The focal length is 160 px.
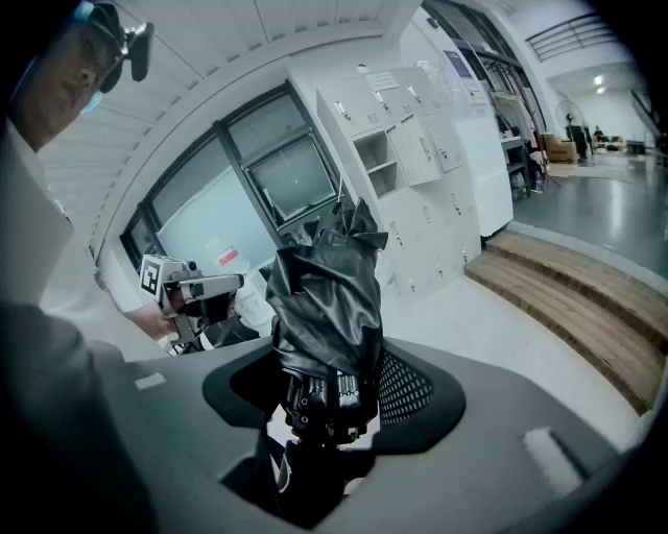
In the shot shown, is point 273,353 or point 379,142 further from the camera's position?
point 379,142

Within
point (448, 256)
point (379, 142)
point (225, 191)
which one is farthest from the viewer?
point (225, 191)

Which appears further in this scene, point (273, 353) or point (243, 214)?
point (243, 214)

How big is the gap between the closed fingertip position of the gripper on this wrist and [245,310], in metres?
1.512

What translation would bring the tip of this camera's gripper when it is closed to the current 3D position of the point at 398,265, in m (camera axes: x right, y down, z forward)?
(0.496, -0.035, 1.061)

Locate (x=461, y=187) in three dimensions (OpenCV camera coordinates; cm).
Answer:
(101.3, -60.6, 98.4)

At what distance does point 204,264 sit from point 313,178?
1.825 meters

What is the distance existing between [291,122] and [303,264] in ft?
6.912

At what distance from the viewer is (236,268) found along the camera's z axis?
1285 millimetres

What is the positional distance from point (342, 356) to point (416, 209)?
1.203 meters

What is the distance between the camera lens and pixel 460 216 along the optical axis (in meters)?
1.064

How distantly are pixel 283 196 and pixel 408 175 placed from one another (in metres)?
1.424

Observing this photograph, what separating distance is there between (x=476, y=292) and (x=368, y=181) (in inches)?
48.92

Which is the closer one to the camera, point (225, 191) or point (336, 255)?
point (336, 255)

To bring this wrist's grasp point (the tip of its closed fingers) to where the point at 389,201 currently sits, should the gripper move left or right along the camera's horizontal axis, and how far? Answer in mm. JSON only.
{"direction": "right", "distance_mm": 382}

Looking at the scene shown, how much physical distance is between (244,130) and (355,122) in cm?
145.5

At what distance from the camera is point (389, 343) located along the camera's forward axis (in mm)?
80

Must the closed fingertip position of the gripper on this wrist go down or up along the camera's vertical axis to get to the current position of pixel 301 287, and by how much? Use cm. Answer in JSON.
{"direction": "up", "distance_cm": 3.9}

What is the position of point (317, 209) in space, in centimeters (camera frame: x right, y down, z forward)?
(-17.9, -57.3, 161.4)

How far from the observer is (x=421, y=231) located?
3.565ft

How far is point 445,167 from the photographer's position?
0.920 metres

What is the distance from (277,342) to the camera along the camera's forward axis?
0.251 ft

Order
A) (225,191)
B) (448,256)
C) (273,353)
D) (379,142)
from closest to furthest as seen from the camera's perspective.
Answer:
(273,353) < (379,142) < (448,256) < (225,191)

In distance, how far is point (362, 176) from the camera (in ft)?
3.133

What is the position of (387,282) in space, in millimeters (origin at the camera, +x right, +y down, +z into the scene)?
(481, 173, 1385)

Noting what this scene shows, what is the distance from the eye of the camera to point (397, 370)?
0.221 feet

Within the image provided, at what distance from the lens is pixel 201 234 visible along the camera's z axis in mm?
1661
